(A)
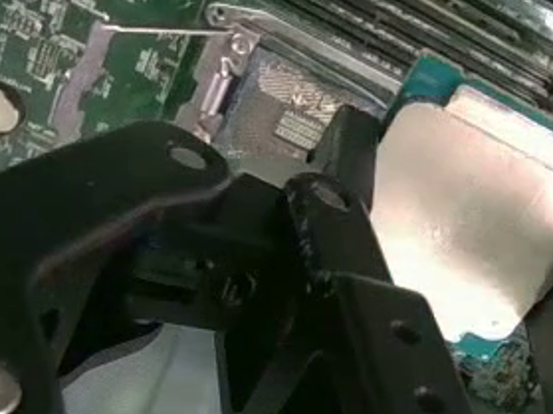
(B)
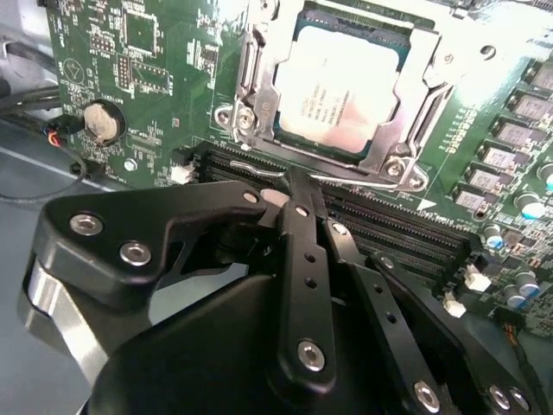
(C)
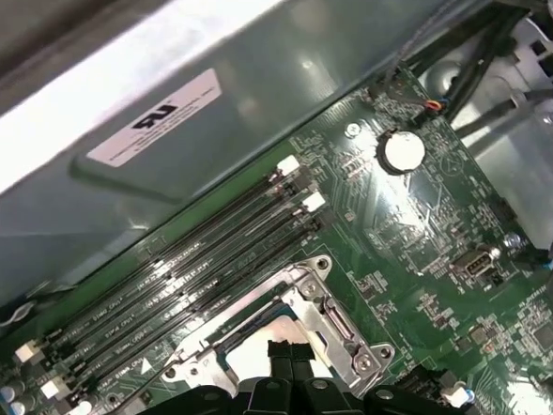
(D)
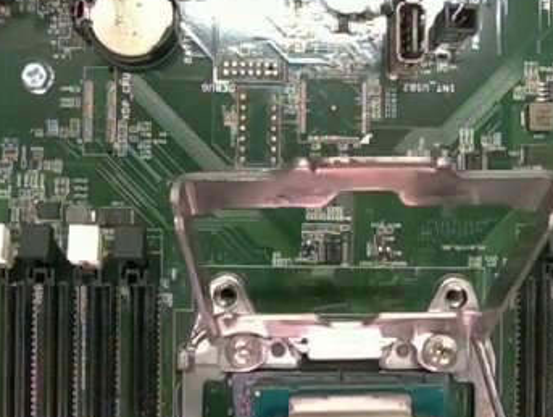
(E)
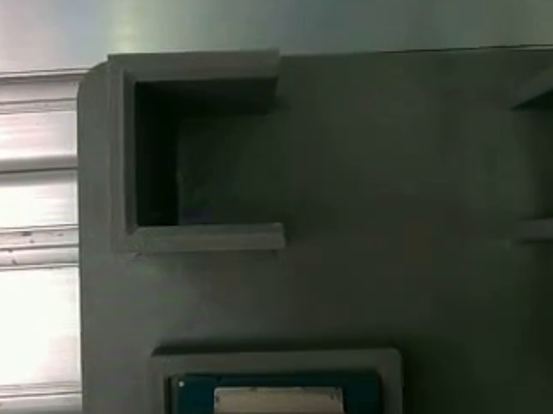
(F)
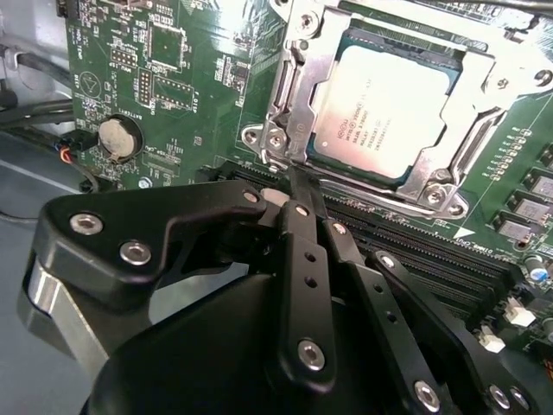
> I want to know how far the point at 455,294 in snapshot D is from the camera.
approximately 157 mm
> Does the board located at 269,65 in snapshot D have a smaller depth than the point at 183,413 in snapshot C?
no
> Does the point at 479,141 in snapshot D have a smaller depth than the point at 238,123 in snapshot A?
yes
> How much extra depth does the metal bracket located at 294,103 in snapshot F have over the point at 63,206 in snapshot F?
approximately 65 mm
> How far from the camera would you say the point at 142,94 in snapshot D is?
approximately 159 mm
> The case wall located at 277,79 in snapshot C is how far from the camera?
approximately 109 mm
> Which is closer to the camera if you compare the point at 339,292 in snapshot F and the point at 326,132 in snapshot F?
the point at 339,292 in snapshot F
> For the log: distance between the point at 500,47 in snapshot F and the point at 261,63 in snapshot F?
approximately 85 mm
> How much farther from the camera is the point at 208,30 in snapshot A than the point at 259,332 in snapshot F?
234 mm
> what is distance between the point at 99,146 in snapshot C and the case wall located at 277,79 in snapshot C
approximately 56 mm
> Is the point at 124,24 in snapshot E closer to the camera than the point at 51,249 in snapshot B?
no
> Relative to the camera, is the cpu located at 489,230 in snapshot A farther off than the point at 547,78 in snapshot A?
no
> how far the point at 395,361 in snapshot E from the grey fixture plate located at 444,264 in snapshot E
approximately 29 mm
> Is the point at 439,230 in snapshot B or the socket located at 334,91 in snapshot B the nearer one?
the socket located at 334,91 in snapshot B
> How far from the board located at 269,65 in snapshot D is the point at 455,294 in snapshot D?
approximately 73 mm
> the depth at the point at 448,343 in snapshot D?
approximately 153 mm
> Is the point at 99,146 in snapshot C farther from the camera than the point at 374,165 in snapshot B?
no
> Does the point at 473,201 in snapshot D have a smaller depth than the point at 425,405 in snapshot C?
no
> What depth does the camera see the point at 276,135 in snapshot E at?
approximately 168 mm
